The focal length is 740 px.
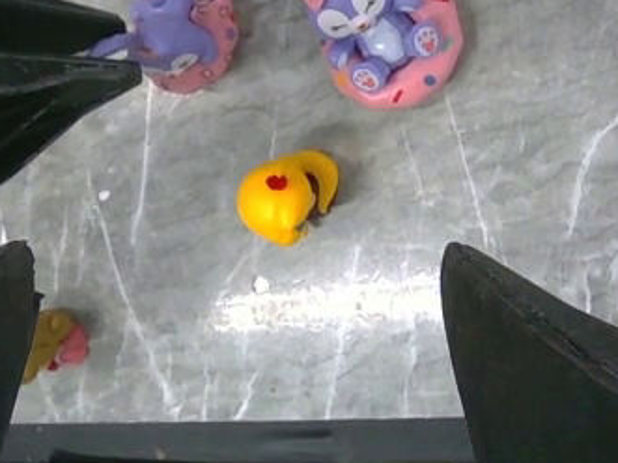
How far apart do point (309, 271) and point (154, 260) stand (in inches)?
3.67

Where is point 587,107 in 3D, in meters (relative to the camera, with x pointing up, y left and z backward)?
(0.051, -0.114, -0.304)

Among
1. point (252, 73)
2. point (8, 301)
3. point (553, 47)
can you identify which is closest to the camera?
point (8, 301)

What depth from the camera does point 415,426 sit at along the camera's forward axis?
36.6cm

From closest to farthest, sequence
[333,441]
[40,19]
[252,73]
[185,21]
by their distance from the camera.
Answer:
[40,19], [185,21], [252,73], [333,441]

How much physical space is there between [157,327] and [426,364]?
0.498 ft

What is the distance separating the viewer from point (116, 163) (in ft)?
1.319

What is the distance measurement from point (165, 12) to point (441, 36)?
4.92 inches

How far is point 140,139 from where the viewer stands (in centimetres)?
39.3

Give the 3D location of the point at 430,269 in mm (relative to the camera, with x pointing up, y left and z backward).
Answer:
(-17, -55, -344)

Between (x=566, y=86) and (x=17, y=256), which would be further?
(x=566, y=86)

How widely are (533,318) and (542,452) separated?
1.8 centimetres

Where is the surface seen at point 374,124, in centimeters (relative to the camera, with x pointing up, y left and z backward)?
(5.0, -3.0, -34.0)

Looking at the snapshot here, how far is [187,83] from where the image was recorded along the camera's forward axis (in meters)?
0.353

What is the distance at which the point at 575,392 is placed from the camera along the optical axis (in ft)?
0.289

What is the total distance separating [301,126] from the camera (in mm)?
355

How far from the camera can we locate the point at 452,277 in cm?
14.2

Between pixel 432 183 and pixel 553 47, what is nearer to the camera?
pixel 553 47

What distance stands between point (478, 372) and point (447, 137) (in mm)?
215

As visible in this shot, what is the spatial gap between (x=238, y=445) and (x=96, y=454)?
0.107 meters

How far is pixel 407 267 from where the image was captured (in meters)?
0.348

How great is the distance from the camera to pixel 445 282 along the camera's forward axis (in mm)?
150

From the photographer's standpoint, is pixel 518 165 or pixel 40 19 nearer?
pixel 40 19
